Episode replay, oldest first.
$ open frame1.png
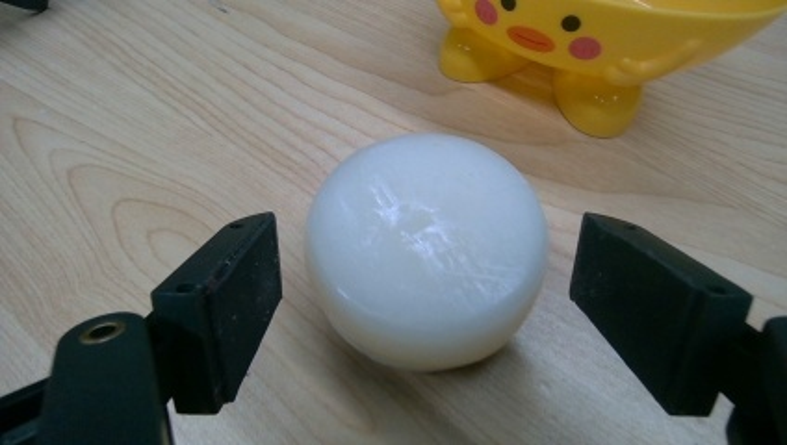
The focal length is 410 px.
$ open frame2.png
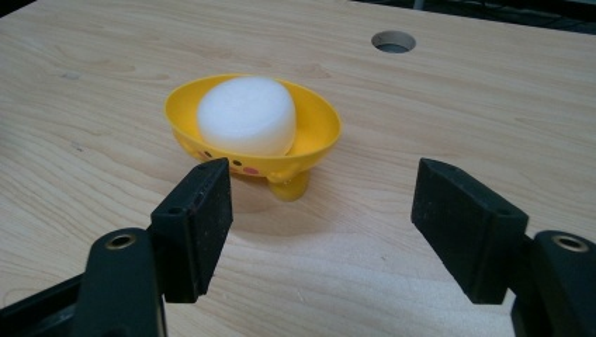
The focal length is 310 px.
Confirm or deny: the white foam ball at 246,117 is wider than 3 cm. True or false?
True
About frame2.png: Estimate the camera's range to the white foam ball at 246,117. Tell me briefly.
Looks like 18.9 cm.
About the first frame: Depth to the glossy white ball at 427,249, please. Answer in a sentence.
I'd estimate 9.7 cm.
